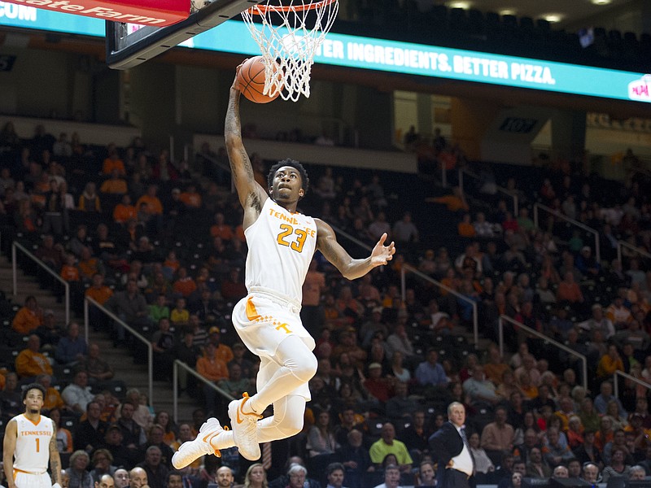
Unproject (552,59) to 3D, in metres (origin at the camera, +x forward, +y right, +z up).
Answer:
(16.92, 3.48, 2.83)

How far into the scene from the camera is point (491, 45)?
645 inches

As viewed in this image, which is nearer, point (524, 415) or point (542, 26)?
point (524, 415)

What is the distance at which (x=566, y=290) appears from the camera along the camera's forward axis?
19750 mm

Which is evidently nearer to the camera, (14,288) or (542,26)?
(14,288)

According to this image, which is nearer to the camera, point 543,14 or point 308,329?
point 308,329

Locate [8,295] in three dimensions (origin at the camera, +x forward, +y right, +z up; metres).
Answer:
(16.14, -4.64, -0.76)

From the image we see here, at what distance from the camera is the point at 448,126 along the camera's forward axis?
28.5 m

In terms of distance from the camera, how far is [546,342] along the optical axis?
1803cm

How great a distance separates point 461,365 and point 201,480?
20.7 feet

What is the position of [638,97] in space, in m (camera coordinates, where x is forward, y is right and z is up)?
(17.47, 4.96, 2.33)

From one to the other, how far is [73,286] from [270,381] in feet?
31.4

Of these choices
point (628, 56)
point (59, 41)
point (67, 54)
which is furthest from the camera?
point (67, 54)

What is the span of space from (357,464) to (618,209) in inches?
494

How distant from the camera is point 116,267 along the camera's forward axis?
16.5m

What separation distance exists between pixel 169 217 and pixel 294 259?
1148cm

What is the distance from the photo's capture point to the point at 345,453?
42.5ft

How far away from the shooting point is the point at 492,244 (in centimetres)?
2025

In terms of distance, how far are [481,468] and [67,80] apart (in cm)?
1415

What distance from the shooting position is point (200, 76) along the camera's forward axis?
2411cm

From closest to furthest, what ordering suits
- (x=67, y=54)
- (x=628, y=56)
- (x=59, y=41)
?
(x=59, y=41)
(x=628, y=56)
(x=67, y=54)

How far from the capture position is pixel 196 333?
15125 mm

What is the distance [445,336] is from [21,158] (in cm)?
753
